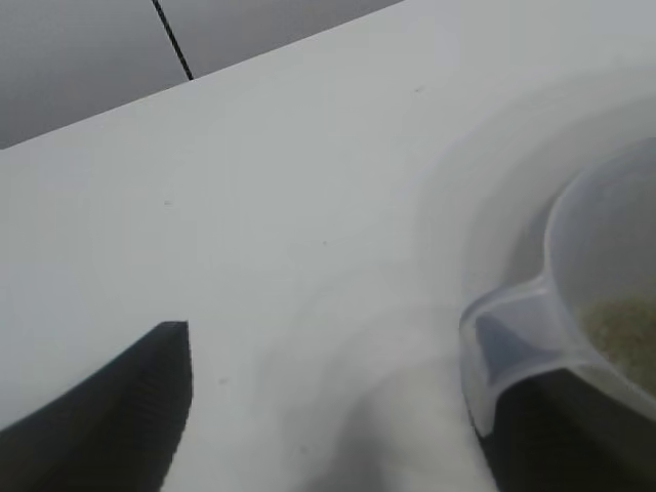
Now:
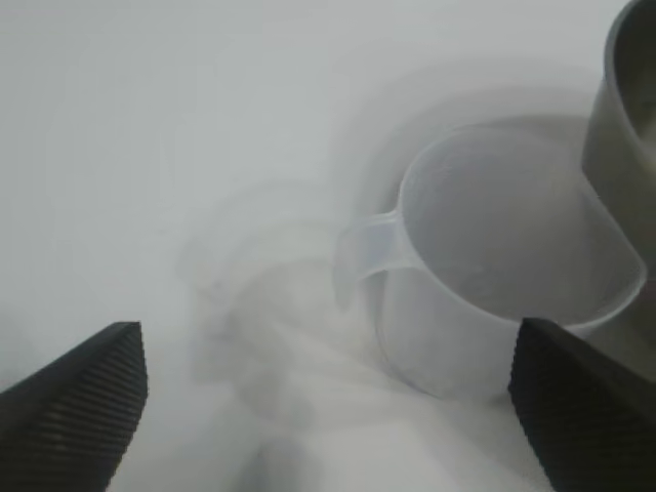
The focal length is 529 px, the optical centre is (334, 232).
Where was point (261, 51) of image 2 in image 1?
[312, 129]
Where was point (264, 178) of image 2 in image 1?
[340, 273]
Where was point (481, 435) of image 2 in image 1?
out of view
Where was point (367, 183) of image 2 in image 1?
[466, 254]
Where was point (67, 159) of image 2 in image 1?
[122, 297]
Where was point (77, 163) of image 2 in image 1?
[133, 299]
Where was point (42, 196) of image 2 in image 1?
[99, 346]
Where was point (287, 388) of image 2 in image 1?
out of view
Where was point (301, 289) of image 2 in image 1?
[412, 413]
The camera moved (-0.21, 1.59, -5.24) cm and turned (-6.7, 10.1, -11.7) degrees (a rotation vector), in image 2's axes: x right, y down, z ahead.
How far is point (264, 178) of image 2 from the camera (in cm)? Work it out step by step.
Match in image 1: (340, 273)
Lens distortion: small
With the camera's turn undone = (340, 273) rotated by (6.7, -10.1, 11.7) degrees = (244, 202)
Parallax in y = 202 - 178 = 24 px
Pixels from centre = 202 - 232 = -30 px
Depth = (focal length * move down - pixels from centre * move ahead) / parallax = (529 * 1.59 - (-30) * (-5.24)) / 24 = (841.11 - 157.2) / 24 = 683.91 / 24 = 28.5 cm
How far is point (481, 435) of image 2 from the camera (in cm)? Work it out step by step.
Match in image 1: out of view, so can't triangulate
Depth by eye: about 21.2 cm
